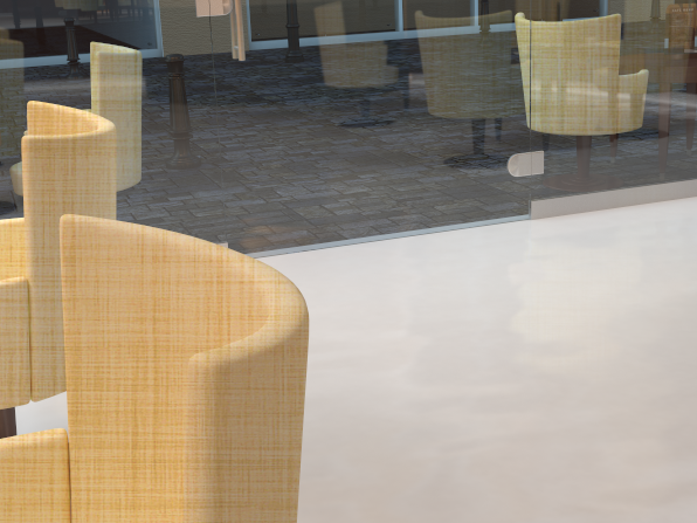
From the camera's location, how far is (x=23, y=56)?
14.4 feet

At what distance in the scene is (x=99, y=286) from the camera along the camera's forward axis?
1.58m

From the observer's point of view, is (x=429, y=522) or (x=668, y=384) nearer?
(x=429, y=522)

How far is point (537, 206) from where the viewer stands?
17.9 feet

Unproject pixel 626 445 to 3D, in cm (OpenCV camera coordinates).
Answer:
(79, 52, 299)

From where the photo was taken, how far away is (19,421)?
3304 mm

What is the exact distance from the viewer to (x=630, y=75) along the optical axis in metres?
5.48

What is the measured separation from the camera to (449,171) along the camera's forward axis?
524cm

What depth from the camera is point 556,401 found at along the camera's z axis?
3.29 meters

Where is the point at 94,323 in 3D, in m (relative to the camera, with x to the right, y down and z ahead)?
(-0.39, 0.10, 1.59)

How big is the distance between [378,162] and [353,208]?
0.26 m

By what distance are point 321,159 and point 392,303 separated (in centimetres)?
102

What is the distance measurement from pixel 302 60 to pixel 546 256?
1459 mm

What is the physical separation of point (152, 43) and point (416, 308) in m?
1.66

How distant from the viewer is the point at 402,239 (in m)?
5.21

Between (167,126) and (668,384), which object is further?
(167,126)

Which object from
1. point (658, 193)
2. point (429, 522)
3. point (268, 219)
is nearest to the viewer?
point (429, 522)

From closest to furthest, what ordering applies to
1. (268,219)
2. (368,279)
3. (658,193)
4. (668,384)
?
1. (668,384)
2. (368,279)
3. (268,219)
4. (658,193)

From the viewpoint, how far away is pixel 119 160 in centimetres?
464

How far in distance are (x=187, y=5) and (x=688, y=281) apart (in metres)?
2.47

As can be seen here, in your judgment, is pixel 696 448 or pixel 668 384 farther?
pixel 668 384

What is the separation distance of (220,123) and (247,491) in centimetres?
382

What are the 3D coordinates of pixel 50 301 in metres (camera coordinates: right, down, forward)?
(-0.72, 0.10, 2.52)
